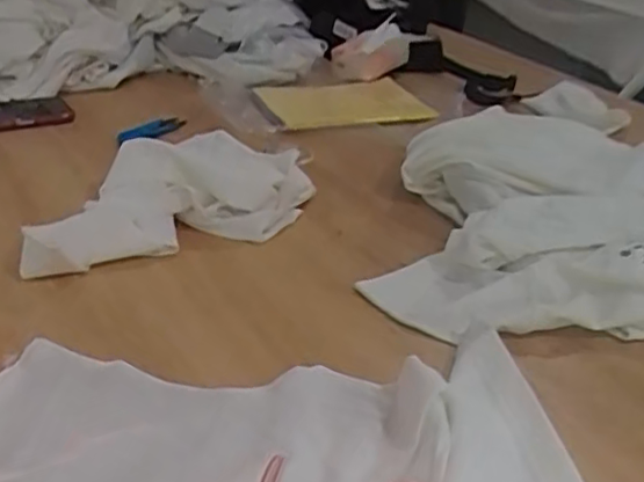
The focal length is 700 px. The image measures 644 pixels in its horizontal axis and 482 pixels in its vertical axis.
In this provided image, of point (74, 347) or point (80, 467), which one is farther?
point (74, 347)

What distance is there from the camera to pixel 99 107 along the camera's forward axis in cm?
107.7

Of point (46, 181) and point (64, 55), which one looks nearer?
point (46, 181)

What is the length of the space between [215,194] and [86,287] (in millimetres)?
174

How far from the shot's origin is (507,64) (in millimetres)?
1322

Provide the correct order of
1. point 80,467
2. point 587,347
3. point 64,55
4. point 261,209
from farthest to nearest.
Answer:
1. point 64,55
2. point 261,209
3. point 587,347
4. point 80,467

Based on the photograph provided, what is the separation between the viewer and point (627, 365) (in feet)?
1.954

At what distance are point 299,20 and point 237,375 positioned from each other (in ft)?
3.125

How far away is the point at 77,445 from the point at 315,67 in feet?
3.031

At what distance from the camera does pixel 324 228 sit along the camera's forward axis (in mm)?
769

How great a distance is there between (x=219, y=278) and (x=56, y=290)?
146mm

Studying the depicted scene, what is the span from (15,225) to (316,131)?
1.423 feet

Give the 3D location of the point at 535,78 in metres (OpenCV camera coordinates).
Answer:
(0.399, -0.304, 1.289)

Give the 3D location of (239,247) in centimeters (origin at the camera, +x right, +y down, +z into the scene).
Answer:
(-8.4, 0.7, 71.7)

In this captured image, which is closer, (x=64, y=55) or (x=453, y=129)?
(x=453, y=129)

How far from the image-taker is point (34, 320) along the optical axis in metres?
0.590

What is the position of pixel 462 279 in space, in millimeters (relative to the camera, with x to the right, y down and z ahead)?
(136, 38, 673)

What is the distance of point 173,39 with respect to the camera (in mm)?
1200

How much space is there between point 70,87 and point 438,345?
76.6cm

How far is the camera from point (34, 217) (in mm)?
760

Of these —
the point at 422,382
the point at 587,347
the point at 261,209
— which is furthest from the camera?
the point at 261,209

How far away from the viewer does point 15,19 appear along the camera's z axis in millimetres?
1070

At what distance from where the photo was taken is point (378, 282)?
66.6 cm
